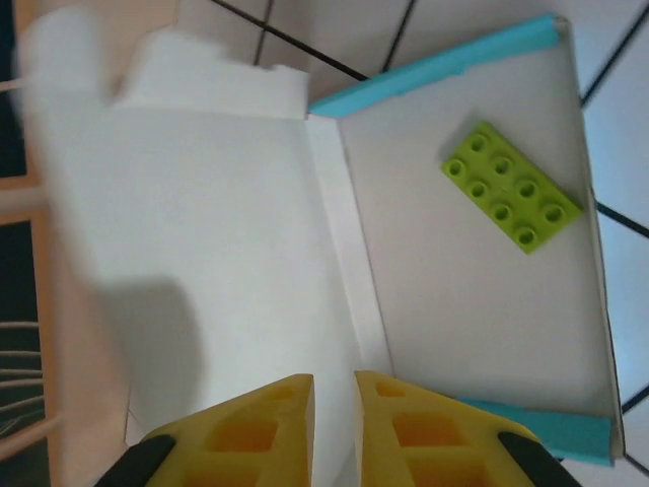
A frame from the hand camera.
**Question:** Pixel (496, 422) and pixel (366, 343): which is further from the camera?
**Answer:** pixel (366, 343)

**Question:** Pixel (615, 232) and pixel (579, 466): which is further from the camera?
**Answer:** pixel (579, 466)

**Question:** Guess how far pixel (598, 357) is from the lens. Use millimeters.
**Answer:** around 200 mm

**Question:** what is distance between pixel (299, 296) and pixel (405, 21)
Use millimeters.
**Answer:** around 159 mm

**Question:** does the camera sit more than 400 mm from pixel (299, 296)
Write 1 for yes and 0 for no.
**Answer:** 0

**Question:** Tell me the distance between the camera and pixel (405, 21). Use millimeters.
**Answer:** around 216 mm

**Question:** For the log: distance between pixel (366, 343) and pixel (615, 232) (millimeters)?
**Answer:** around 157 mm

